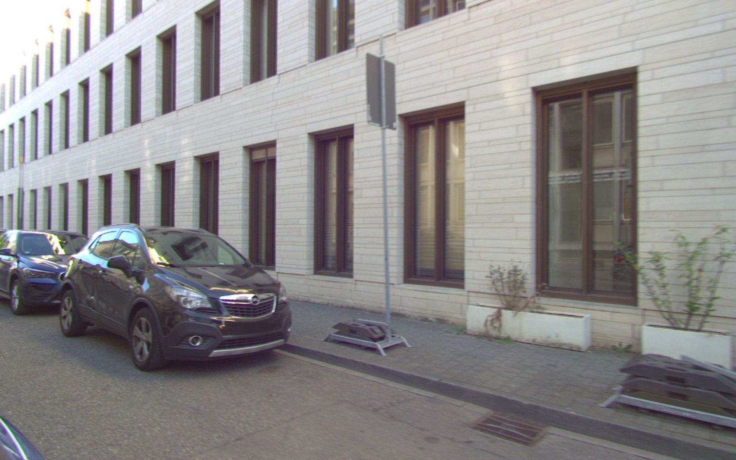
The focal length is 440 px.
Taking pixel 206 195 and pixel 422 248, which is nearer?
pixel 422 248

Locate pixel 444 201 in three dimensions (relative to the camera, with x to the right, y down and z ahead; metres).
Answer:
(1.34, -0.49, 7.73)

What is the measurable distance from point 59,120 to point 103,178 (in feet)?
18.7

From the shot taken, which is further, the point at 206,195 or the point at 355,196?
the point at 206,195

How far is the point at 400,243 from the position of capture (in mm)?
7974

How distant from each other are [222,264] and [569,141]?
20.2 feet

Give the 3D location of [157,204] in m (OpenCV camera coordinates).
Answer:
(-6.79, -0.79, 14.04)

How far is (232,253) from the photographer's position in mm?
6304

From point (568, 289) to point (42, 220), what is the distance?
80.1ft

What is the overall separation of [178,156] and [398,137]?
8.02 m

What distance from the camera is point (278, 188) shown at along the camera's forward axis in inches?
392

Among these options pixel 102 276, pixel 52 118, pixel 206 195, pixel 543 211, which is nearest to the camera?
pixel 102 276

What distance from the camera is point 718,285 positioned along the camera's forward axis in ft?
16.6

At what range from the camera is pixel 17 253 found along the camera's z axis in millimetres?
8745

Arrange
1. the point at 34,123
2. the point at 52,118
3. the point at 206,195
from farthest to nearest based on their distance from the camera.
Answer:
the point at 34,123 → the point at 52,118 → the point at 206,195

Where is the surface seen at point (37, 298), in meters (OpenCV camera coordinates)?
(-6.01, 1.21, 7.89)

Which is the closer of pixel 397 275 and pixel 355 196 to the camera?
pixel 397 275

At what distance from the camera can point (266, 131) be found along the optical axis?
1029 centimetres

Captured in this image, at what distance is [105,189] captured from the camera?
56.3 feet

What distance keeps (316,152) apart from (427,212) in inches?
117

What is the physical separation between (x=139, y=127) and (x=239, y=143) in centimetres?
595

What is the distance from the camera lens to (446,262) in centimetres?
775

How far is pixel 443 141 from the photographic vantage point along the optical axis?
25.5 ft
